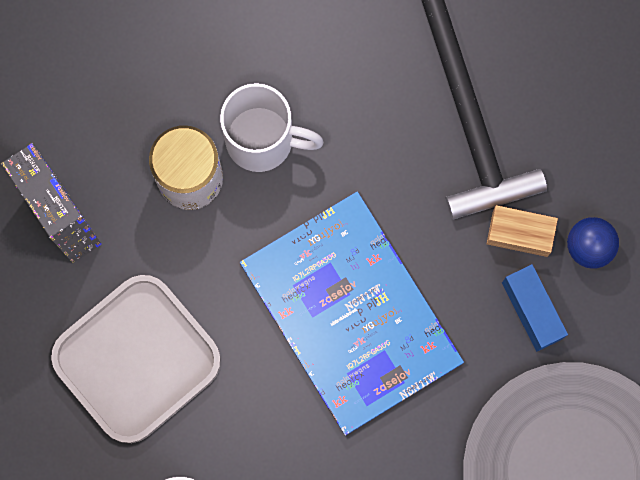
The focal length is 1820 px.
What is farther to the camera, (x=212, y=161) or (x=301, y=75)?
(x=301, y=75)

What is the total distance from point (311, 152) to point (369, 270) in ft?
0.50

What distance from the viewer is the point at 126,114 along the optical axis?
206.4 cm

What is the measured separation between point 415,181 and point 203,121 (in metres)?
0.25

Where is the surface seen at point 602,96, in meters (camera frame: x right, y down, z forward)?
(0.321, -0.163, 2.068)

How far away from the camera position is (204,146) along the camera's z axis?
1946mm

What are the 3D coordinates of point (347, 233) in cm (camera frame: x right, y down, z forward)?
(3.1, -0.7, 202.6)

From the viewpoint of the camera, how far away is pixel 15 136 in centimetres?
206.0

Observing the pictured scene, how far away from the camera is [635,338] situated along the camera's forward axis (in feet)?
6.64

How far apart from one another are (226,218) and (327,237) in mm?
117

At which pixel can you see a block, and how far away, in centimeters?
(522, 231), 200.9 centimeters

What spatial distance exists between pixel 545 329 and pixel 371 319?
191 mm

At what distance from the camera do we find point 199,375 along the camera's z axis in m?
2.01

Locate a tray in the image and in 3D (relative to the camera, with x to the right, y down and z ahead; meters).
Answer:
(136, 359), at (-0.203, 0.132, 2.017)

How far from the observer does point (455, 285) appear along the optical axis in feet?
6.67

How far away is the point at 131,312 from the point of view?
2.02 metres

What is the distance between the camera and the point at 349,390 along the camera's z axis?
1998 millimetres
